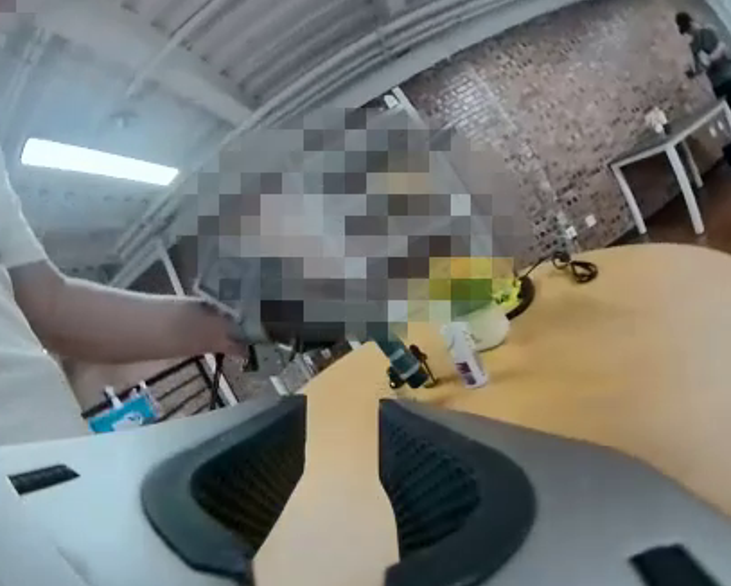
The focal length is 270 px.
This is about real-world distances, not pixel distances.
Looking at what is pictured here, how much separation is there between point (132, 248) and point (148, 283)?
64.4 centimetres

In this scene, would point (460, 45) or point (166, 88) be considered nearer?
point (166, 88)

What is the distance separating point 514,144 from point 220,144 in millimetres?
2752

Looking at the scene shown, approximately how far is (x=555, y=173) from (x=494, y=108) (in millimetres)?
829

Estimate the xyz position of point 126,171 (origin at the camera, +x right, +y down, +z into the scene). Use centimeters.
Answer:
(-176.1, -86.2, 143.6)

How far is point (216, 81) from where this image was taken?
5.092 feet

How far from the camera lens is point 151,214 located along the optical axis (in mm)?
2410

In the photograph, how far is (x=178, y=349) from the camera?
269 millimetres

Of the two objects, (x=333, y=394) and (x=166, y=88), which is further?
(x=166, y=88)

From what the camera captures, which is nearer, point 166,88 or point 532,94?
point 166,88

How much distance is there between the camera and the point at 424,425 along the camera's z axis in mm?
86

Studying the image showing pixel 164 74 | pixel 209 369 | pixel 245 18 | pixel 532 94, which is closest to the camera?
pixel 164 74

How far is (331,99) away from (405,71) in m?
0.799

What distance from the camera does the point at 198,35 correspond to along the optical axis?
1219 mm

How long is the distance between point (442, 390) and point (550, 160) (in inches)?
104.90

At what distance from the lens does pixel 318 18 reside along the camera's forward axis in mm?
1617

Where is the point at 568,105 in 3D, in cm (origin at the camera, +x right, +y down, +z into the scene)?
(202.0, -173.5, 193.9)

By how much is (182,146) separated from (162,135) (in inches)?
12.18

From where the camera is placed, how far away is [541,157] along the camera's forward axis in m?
2.108

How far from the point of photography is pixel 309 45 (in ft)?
6.182

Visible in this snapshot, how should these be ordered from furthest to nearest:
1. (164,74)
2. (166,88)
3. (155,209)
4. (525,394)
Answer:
(155,209), (166,88), (164,74), (525,394)

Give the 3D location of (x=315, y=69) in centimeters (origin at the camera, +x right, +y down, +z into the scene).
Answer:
(-39.0, -186.2, 179.2)

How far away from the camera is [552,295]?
0.541 meters
